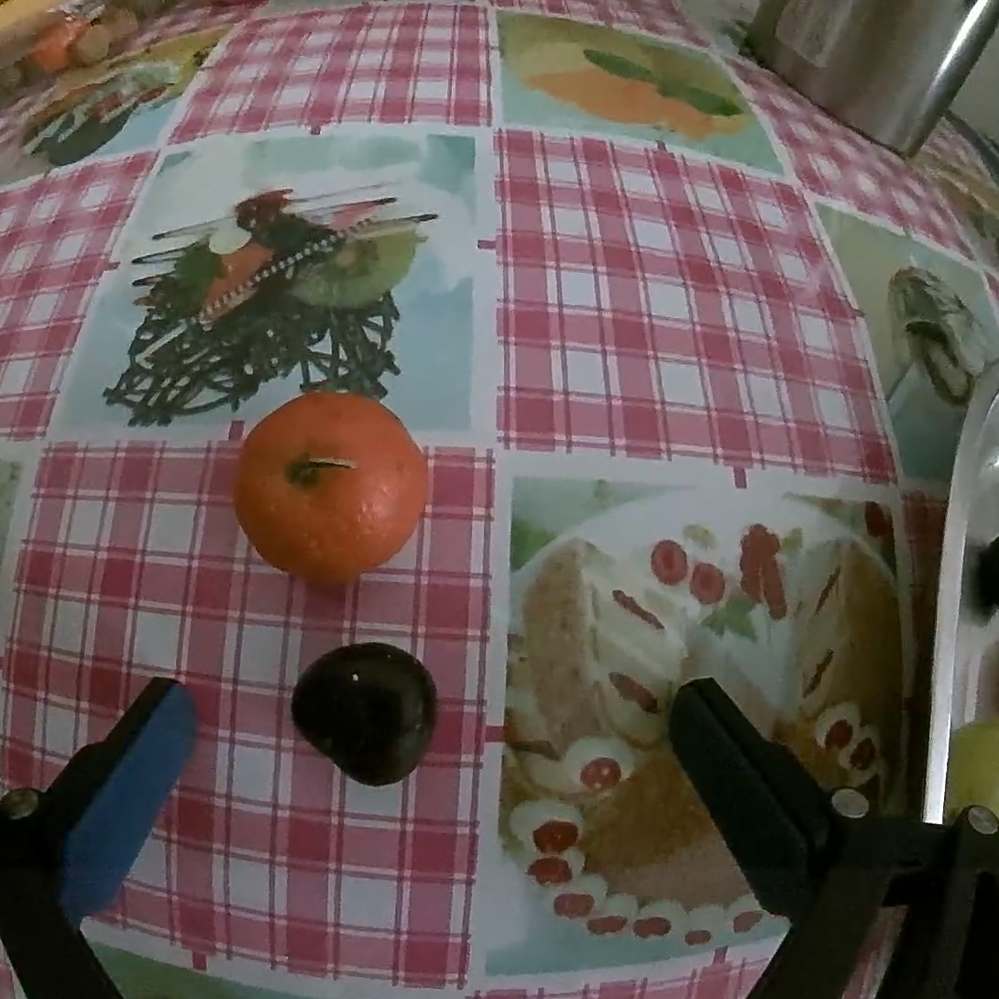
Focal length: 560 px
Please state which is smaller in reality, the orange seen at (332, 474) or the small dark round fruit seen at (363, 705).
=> the small dark round fruit
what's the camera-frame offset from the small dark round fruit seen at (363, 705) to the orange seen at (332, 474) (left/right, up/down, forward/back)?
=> left by 0.2 inches, up by 1.6 inches and forward by 0.0 inches
